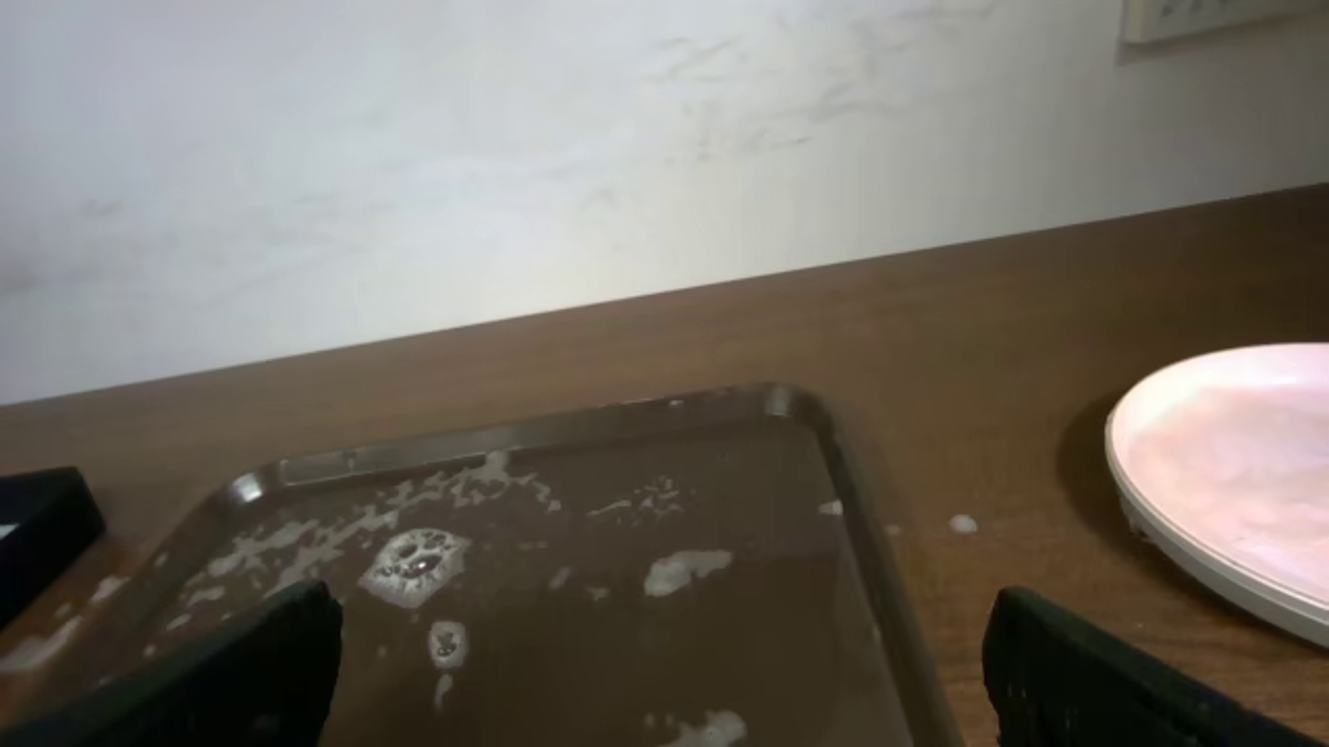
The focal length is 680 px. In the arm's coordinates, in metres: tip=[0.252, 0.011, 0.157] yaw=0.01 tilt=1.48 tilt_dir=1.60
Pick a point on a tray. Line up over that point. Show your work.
Tray: at (831, 447)
Going straight down, the gripper lands: below the image
Error right in the image ≈ 0.063 m
Error up in the image ≈ 0.241 m
Image right, in the arm's axes = (cos(yaw), sin(yaw)) = (cos(0.01), sin(0.01)) = (1.000, 0.010)
Image up, in the arm's axes = (-sin(yaw), cos(yaw)) = (-0.010, 1.000)
Move = error right × image right + error up × image up = 0.063 × (1.000, 0.010) + 0.241 × (-0.010, 1.000) = (0.061, 0.242) m
Target = tip + move = (0.252, 0.011) + (0.061, 0.242) = (0.313, 0.253) m
Distance to move = √(0.061² + 0.242²) = 0.250 m
Already lined up (within 0.02 m)? 0.250 ≥ 0.02, so no
